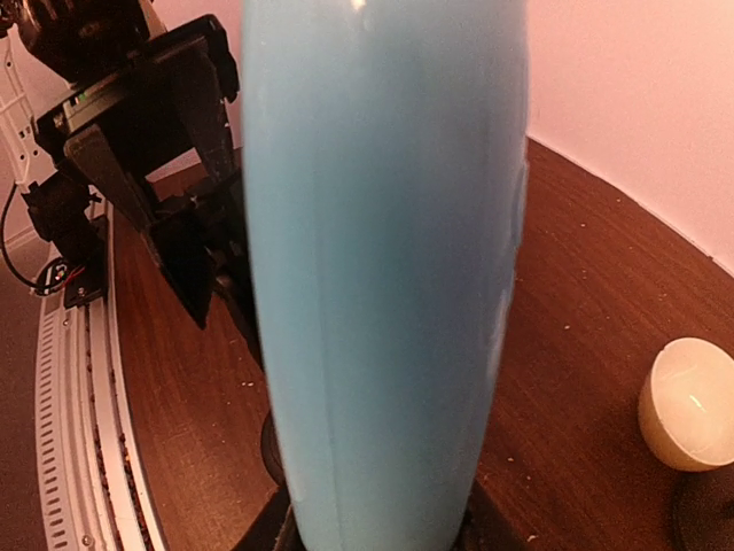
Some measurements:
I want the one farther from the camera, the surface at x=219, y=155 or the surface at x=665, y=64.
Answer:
surface at x=665, y=64
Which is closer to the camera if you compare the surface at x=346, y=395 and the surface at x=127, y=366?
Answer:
surface at x=346, y=395
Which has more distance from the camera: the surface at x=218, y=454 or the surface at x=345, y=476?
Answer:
surface at x=218, y=454
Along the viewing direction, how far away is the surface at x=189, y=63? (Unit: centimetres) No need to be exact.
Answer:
14
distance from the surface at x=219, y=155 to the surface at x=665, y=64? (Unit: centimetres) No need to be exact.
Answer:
58
